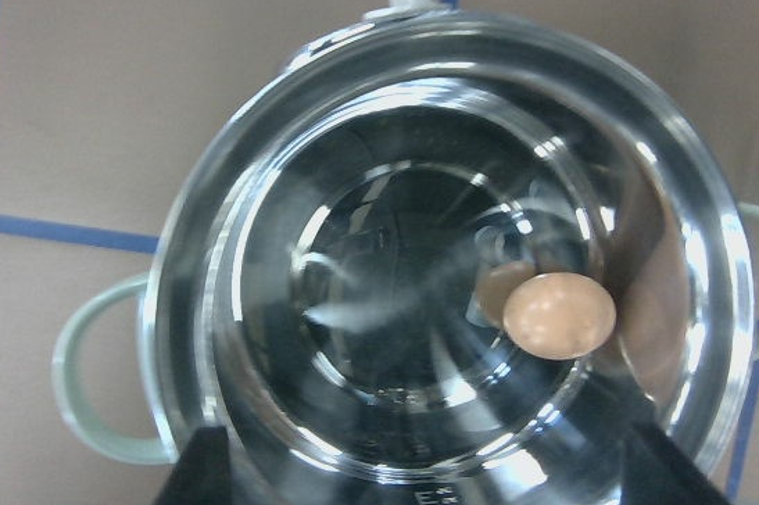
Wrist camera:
Query: The egg near (558,314) — how wide is it in reality?
Result: 5.4 cm
